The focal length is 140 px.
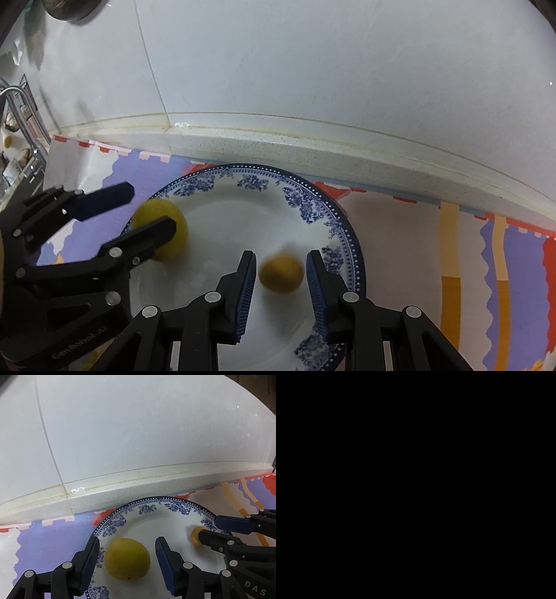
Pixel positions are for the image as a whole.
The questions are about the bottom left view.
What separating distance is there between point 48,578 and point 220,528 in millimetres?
191

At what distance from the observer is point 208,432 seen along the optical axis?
0.204 metres

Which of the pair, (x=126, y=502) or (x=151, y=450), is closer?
(x=151, y=450)

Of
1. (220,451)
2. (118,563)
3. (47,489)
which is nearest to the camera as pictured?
(118,563)

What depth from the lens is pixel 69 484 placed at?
191mm

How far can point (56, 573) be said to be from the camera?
5.5 cm

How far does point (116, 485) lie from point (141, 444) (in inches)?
2.86

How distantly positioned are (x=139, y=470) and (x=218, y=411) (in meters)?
0.181

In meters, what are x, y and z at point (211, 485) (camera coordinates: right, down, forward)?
(0.161, -0.008, 0.266)

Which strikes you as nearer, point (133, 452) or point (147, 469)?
point (133, 452)

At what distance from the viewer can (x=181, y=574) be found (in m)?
0.065

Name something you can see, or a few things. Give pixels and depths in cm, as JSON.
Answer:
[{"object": "large yellow-green round fruit", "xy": [127, 559], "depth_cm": 11.3}]

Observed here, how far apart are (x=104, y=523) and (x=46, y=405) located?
0.181 metres

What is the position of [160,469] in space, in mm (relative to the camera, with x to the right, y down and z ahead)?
(38, -29, 225)

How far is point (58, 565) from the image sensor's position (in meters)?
0.139

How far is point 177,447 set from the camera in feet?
0.684

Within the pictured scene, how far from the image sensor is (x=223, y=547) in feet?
0.323

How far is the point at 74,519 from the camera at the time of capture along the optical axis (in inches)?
7.73
